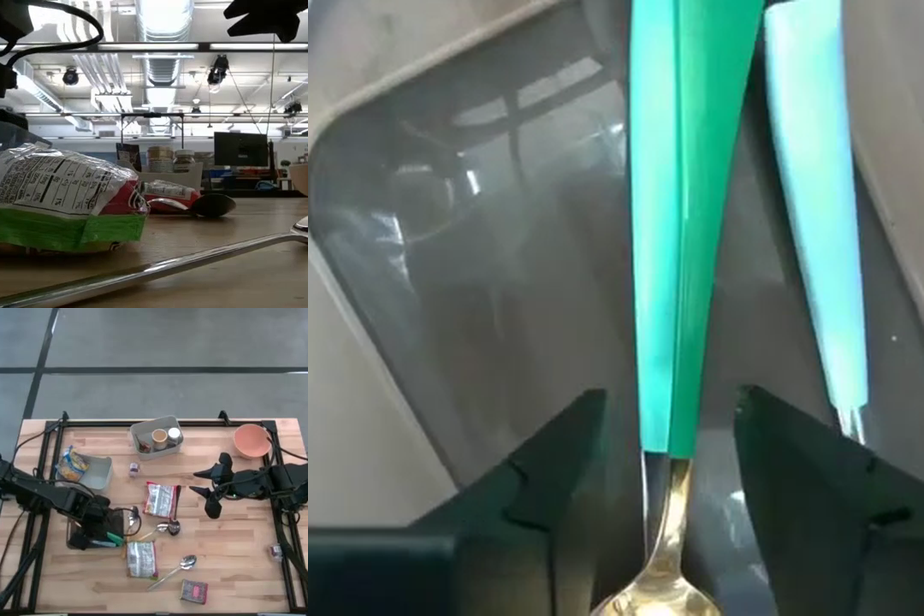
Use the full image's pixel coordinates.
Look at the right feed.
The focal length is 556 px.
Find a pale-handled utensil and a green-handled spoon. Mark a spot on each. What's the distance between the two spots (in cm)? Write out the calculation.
Pale-handled utensil: pixel (820, 204), depth ≈ 11.9 cm
Green-handled spoon: pixel (707, 206), depth ≈ 10.5 cm
Gap in the image plane ≈ 2.7 cm
Depth gap = 11.9 - 10.5 = 1.4 cm
Total distance = √(gap in the image plane² + depth gap²) = √(2.7² + 1.4²) = 3.0 cm
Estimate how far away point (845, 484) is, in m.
0.067
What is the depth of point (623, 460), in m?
0.137
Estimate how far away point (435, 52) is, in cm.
12.2
